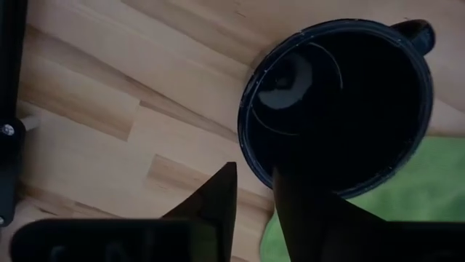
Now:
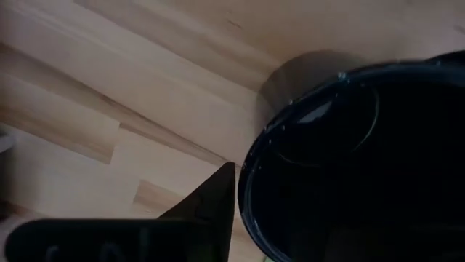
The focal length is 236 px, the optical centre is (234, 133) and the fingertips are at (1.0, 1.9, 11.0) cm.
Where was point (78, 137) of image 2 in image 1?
[100, 116]
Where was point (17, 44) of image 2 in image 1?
[55, 31]
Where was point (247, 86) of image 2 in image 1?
[243, 62]
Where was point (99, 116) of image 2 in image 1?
[122, 95]
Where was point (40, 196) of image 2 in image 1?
[57, 177]
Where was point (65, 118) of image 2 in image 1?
[90, 97]
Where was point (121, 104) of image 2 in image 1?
[142, 83]
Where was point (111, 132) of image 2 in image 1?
[131, 109]
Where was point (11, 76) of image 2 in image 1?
[44, 59]
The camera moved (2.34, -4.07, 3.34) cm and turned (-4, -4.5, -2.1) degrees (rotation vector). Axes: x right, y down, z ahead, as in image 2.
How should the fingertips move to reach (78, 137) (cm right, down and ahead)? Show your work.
In image 1: (100, 116)
Lens distortion: small
Corrected for the turn = (100, 116) rotated by (4, 4.5, 2.1) degrees = (124, 96)
Disparity in x = 124 - 78 = 46 px
Pixels from centre = 124 - 234 = -110 px
Depth = (focal length * move right - pixels from centre * move ahead) / disparity = (236 * 2.34 - (-110) * 3.34) / 46 = (552.24 - (-367.4)) / 46 = 919.64 / 46 = 20.0 cm
Right of the camera ≈ -13.4 cm
Down from the camera ≈ 0.4 cm
Offset = (right, down, depth) - fingertips = (-13.4, 0.4, 20.0) - (1.0, 1.9, 11.0) = (-14.4, -1.5, 9.0) cm
Between the fingers? no
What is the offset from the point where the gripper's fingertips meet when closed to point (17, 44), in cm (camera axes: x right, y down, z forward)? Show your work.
In image 1: (55, 31)
Lens distortion: small
Corrected for the turn = (55, 31) rotated by (4, 4.5, 2.1) degrees = (81, 11)
Disparity in x = 81 - 17 = 64 px
Pixels from centre = 81 - 234 = -153 px
Depth = (focal length * move right - pixels from centre * move ahead) / disparity = (236 * 2.34 - (-153) * 3.34) / 64 = (552.24 - (-511.02)) / 64 = 1063.26 / 64 = 16.6 cm
Right of the camera = (x - centre x) * depth / focal length = (17 - 234) * 16.6 / 236 = -15.3 cm
Down from the camera = (y - centre y) * depth / focal length = (44 - 133) * 16.6 / 236 = -6.3 cm
Offset = (right, down, depth) - fingertips = (-15.3, -6.3, 16.6) - (1.0, 1.9, 11.0) = (-16.3, -8.2, 5.6) cm
Between the fingers? no
